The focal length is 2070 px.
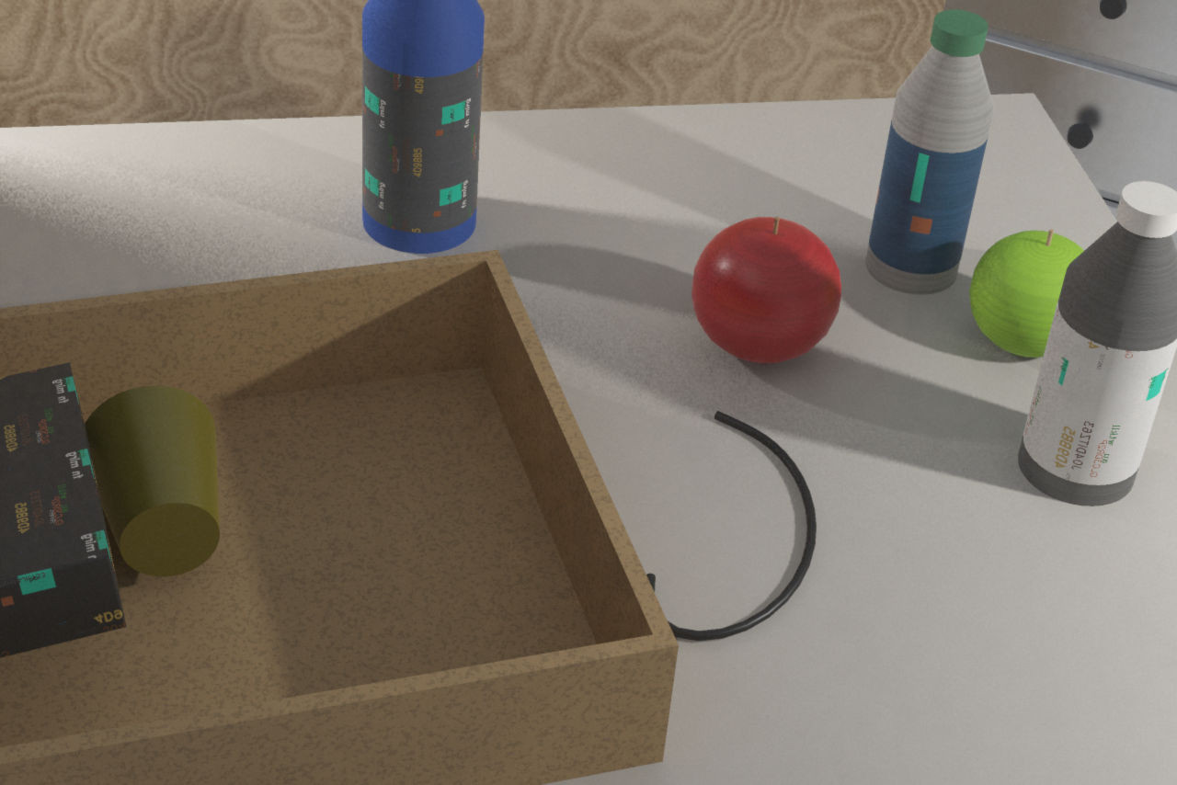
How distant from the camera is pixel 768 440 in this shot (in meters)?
1.109

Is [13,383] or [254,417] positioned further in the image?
[254,417]

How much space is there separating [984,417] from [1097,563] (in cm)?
12.1

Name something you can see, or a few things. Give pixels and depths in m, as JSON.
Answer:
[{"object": "bottle", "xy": [932, 161], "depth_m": 1.173}]

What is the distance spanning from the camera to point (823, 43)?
5.318ft

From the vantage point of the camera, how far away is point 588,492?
0.962 m

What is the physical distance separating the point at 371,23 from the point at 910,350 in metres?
0.357

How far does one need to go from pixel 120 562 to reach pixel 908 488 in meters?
0.407

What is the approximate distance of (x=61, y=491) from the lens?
899 millimetres

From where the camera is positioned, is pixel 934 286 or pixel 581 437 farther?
pixel 934 286

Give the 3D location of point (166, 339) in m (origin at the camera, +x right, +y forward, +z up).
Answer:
(-0.218, 1.070, 0.027)

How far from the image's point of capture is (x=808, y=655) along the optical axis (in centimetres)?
99.3

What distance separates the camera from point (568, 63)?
5.223ft

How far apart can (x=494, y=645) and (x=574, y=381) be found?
8.27 inches

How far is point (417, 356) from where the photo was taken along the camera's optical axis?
3.692 ft

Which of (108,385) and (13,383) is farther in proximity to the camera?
(108,385)

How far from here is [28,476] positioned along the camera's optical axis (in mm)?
911

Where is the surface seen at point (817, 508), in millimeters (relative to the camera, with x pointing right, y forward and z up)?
(119, 1076, -60)
